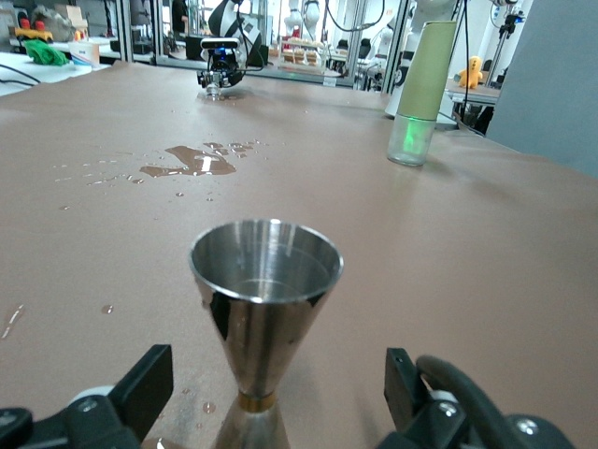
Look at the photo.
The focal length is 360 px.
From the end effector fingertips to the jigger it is 5.5 cm.
